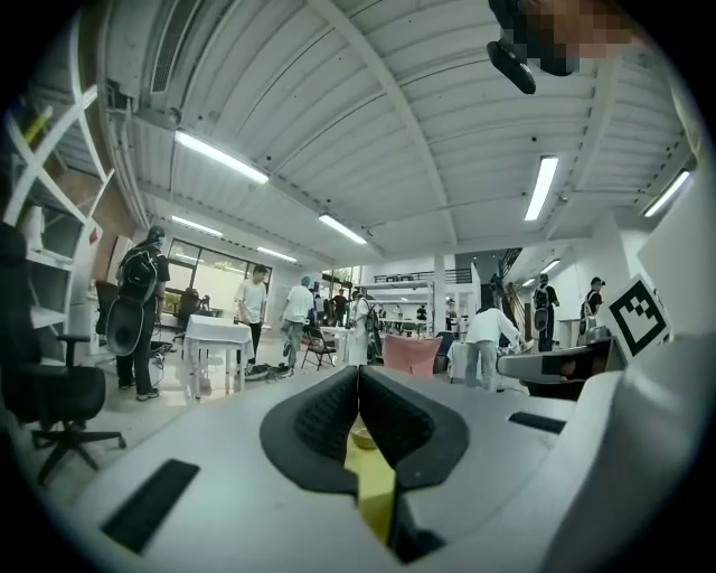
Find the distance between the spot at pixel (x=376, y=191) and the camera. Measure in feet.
8 feet
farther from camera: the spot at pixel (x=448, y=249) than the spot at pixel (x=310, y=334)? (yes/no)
yes
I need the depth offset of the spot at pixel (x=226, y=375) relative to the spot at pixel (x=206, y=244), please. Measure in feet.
-7 feet
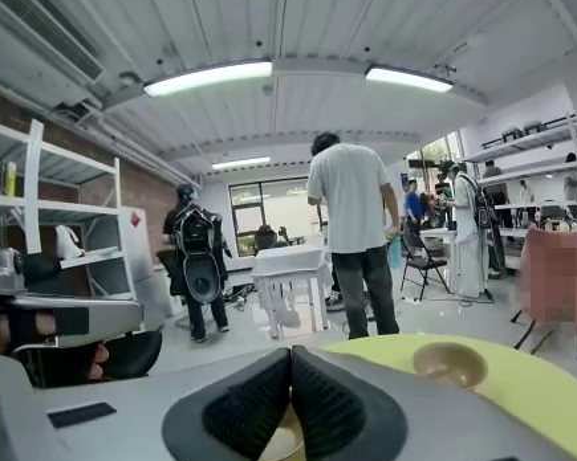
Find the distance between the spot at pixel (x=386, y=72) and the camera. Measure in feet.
6 feet
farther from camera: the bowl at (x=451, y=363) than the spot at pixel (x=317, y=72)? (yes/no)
no
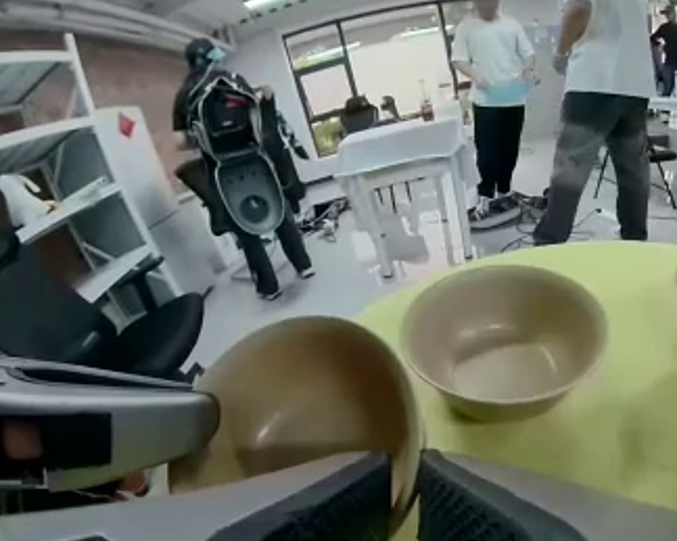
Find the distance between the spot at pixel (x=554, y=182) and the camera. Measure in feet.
4 feet
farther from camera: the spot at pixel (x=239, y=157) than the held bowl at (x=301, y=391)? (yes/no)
yes
